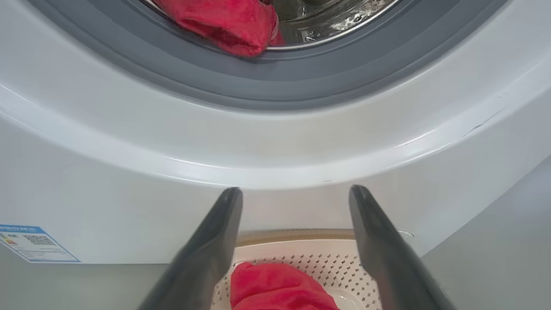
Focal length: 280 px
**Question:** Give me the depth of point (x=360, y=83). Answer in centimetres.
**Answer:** Point (x=360, y=83) sits about 24 cm away.

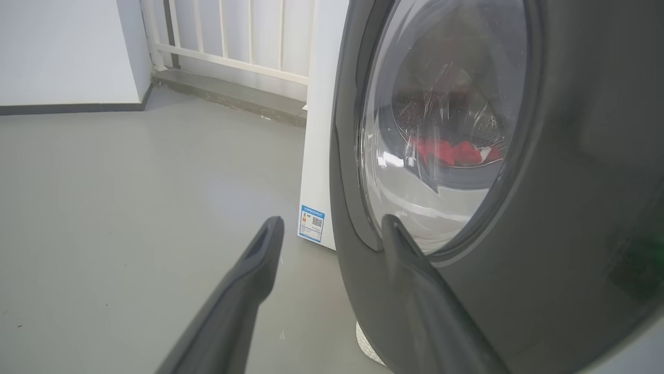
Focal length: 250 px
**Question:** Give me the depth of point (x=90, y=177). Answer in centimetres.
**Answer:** Point (x=90, y=177) sits about 69 cm away.

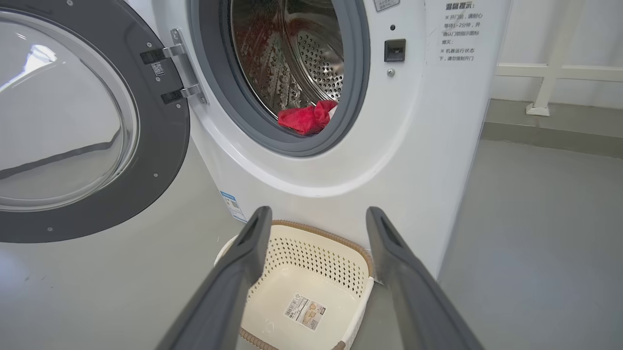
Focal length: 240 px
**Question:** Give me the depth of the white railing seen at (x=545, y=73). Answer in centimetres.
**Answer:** The white railing seen at (x=545, y=73) sits about 77 cm away.

